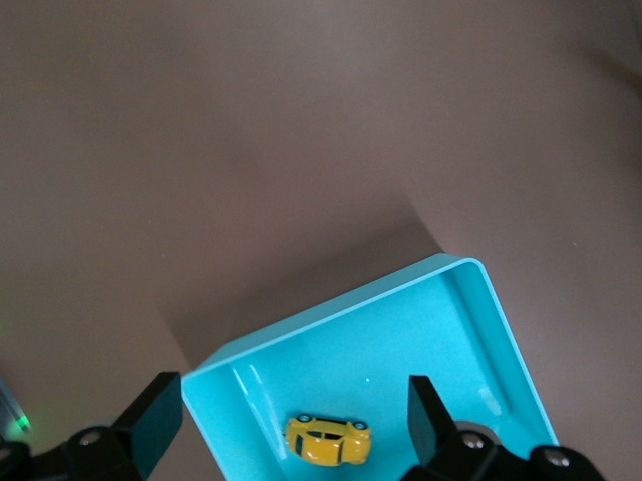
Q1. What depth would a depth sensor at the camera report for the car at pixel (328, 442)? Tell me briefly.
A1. It's 45.3 centimetres away.

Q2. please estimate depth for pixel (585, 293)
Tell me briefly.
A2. Pixel (585, 293) sits about 44.7 centimetres away.

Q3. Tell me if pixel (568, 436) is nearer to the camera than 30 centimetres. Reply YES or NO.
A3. NO

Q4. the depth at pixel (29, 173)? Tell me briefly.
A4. 47.3 centimetres from the camera.

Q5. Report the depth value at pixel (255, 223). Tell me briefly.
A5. Close to 46.2 centimetres.

